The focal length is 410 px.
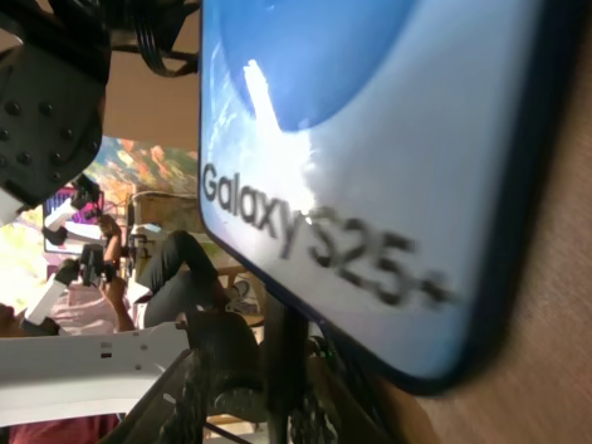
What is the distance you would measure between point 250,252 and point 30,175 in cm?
16.7

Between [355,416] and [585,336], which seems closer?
[355,416]

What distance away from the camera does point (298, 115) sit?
0.061 m

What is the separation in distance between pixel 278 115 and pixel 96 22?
0.153 m

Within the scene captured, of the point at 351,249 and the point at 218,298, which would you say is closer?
the point at 351,249

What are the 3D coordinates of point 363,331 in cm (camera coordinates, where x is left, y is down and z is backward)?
(-0.9, 1.4, -5.3)

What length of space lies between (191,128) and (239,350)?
0.549m

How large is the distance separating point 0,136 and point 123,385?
203 mm

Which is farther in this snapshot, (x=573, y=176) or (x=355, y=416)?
(x=573, y=176)

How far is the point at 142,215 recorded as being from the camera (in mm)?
2301

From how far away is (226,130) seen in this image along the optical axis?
8.1cm

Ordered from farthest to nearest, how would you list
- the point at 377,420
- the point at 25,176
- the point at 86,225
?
the point at 86,225, the point at 377,420, the point at 25,176

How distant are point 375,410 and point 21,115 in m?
0.353

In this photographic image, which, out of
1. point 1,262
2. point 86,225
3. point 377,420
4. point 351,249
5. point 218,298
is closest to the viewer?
point 351,249

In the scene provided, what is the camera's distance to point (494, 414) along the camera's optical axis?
0.926 ft

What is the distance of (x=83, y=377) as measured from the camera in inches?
11.22

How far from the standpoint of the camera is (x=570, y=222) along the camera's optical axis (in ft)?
0.826

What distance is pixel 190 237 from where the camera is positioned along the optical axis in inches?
70.66

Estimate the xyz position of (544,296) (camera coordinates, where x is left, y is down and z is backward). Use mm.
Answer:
(-148, 44, -261)

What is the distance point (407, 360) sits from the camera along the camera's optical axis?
0.047 meters

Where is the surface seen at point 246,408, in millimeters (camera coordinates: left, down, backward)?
(41, 152, -330)

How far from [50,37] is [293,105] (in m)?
0.167

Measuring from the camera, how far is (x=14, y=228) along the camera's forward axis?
2387 millimetres
